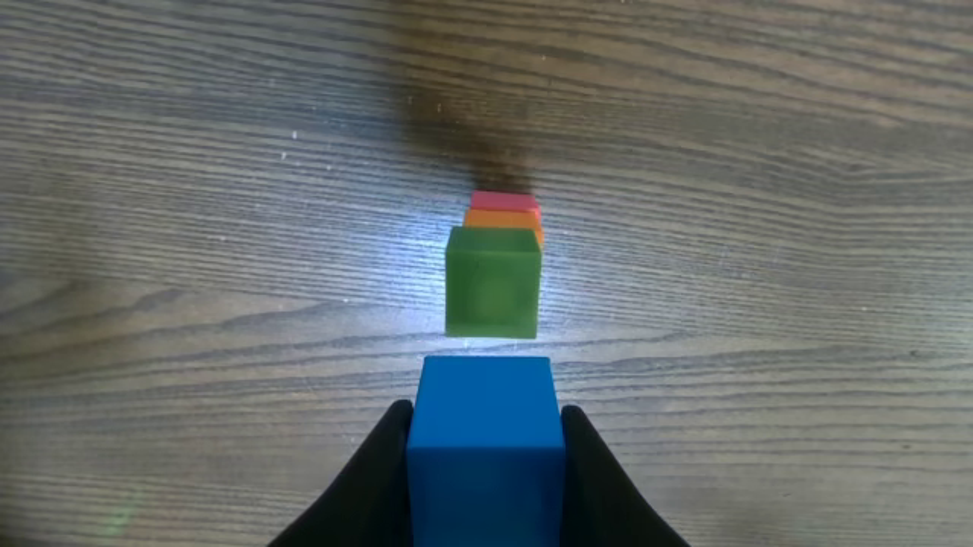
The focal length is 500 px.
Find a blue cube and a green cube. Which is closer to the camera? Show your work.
Blue cube: at (484, 448), depth ≈ 7.6 cm
Green cube: at (491, 252), depth ≈ 14.5 cm
Depths: 7.6 < 14.5
Answer: blue cube
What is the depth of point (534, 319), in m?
0.151
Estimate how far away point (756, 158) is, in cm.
22.6
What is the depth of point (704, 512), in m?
0.296
